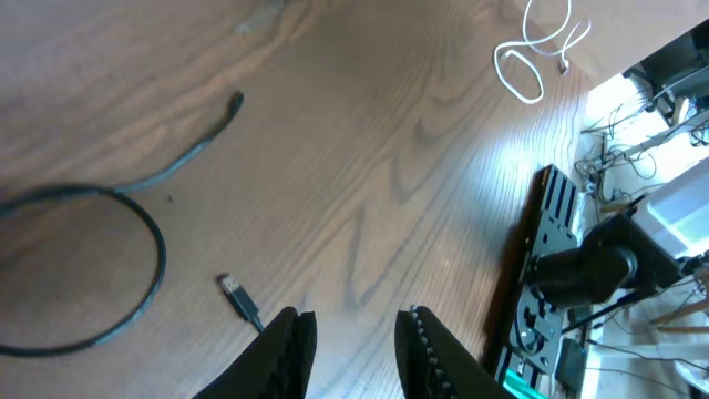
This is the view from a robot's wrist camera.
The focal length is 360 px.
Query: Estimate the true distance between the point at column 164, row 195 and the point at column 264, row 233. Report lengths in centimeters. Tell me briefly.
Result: About 8.9 centimetres apart.
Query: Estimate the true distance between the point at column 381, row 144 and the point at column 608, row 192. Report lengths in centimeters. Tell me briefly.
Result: About 235.5 centimetres apart.
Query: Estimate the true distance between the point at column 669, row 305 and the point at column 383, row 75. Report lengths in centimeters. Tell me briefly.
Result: About 233.2 centimetres apart.
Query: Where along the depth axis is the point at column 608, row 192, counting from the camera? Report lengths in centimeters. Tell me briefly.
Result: The camera is 221.7 centimetres from the point at column 608, row 192.
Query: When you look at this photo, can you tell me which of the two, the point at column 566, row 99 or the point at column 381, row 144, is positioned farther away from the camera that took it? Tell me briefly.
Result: That's the point at column 566, row 99.
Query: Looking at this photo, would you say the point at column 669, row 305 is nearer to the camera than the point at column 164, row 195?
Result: no
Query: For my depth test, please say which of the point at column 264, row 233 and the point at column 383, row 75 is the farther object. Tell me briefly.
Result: I'd go with the point at column 383, row 75.
